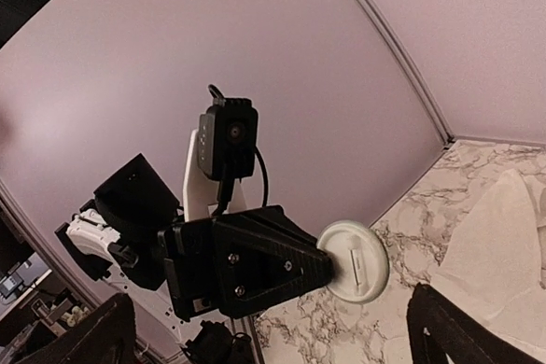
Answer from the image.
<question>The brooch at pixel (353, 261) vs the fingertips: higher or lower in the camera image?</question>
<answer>Higher</answer>
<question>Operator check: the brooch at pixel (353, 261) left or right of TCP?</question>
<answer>Right</answer>
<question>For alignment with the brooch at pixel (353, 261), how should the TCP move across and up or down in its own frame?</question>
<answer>4.0 cm to the right, 2.1 cm down</answer>
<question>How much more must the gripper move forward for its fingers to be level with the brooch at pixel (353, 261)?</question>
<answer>4.3 cm</answer>
